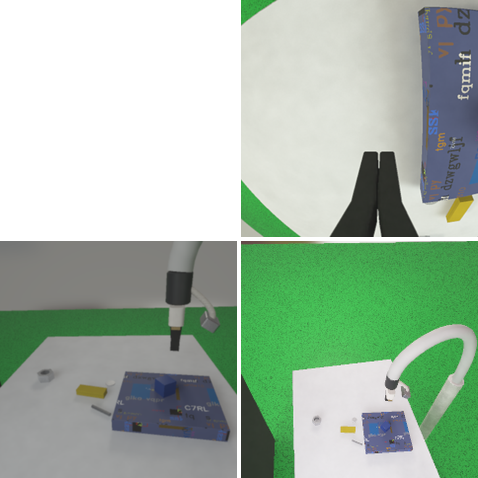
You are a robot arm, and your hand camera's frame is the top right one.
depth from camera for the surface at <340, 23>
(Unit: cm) 12.5
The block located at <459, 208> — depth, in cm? 20.2
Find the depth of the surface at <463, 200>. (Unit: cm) 19.5
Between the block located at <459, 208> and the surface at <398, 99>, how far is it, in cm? 20.9
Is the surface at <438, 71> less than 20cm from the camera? Yes.
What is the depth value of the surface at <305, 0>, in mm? 117
